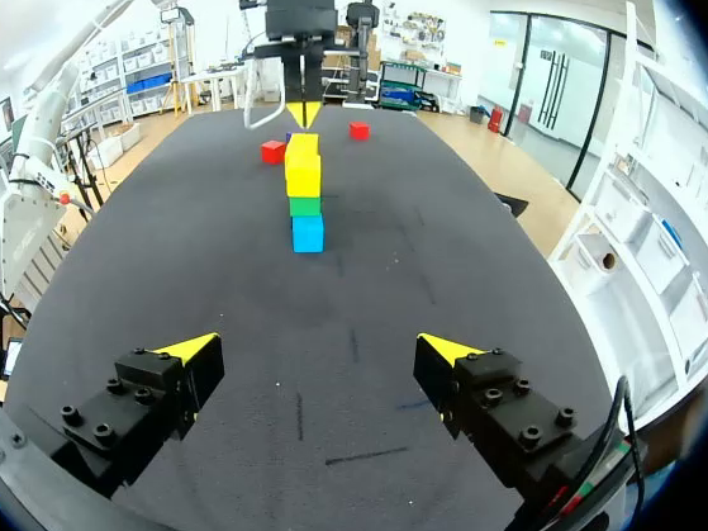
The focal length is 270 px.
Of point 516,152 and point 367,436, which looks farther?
point 516,152

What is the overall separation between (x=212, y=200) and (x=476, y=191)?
1.362 feet

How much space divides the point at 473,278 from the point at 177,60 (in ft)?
15.648

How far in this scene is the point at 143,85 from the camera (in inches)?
100.29

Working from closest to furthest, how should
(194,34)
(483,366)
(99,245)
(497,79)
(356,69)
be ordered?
(483,366), (99,245), (356,69), (194,34), (497,79)

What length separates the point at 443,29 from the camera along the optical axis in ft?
9.795

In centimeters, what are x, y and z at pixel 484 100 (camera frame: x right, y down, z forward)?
(249.7, -293.5, 381.5)

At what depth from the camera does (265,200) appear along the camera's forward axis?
1.069ft

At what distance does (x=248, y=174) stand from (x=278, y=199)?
9.1 cm

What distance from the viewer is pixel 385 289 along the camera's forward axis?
0.252 meters

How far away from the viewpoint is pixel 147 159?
15.52 inches

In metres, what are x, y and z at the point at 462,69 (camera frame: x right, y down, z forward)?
(2.051, -3.397, 3.515)

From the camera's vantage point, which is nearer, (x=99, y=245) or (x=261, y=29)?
(x=99, y=245)

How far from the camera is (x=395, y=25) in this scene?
2960mm

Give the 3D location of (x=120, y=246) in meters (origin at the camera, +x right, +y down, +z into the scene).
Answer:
(-0.286, -0.017, 0.237)

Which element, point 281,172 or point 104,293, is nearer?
point 104,293

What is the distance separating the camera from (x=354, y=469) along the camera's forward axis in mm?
141

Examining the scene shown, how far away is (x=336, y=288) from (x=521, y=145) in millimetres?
4502

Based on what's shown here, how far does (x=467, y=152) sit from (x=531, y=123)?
190.0 cm

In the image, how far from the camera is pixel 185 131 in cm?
50.0

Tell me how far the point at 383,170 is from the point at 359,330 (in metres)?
0.292

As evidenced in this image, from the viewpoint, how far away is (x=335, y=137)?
0.501 meters

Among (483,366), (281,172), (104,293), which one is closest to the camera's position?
(483,366)
